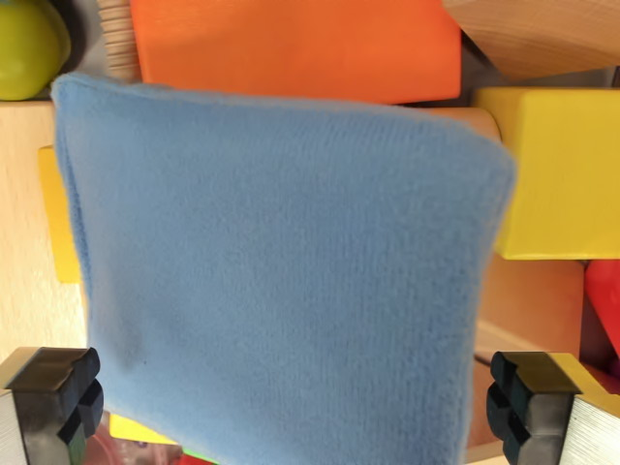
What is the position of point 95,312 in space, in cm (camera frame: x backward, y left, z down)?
(-11.4, 5.1, 1.8)

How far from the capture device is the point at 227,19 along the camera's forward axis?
0.133 m

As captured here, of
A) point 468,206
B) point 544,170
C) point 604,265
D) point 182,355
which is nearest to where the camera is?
point 468,206

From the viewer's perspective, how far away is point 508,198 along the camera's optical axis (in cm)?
6.7

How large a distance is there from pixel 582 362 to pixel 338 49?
0.149 meters

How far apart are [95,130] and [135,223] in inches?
0.81

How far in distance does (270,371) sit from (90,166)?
0.056 meters

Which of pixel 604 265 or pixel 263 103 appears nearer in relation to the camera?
pixel 263 103

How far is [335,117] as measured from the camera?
75 millimetres

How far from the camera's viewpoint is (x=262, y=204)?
0.080 meters

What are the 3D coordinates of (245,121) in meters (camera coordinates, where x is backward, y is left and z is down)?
(-0.081, 0.012, -0.018)

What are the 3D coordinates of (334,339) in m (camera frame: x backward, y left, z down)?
(-0.077, -0.003, 0.017)

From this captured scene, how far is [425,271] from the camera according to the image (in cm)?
6.9

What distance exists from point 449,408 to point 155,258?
0.197ft

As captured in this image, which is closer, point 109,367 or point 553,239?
point 109,367

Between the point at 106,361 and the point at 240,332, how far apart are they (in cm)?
4.3

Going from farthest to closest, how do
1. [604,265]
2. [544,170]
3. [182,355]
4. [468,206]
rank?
[604,265], [544,170], [182,355], [468,206]

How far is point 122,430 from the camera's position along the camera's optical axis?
0.147 metres

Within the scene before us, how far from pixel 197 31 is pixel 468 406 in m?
0.115

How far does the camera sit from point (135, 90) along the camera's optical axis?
96mm

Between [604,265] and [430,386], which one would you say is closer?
[430,386]

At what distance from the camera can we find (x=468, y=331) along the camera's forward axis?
6.9 cm

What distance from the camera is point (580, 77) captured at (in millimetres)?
162
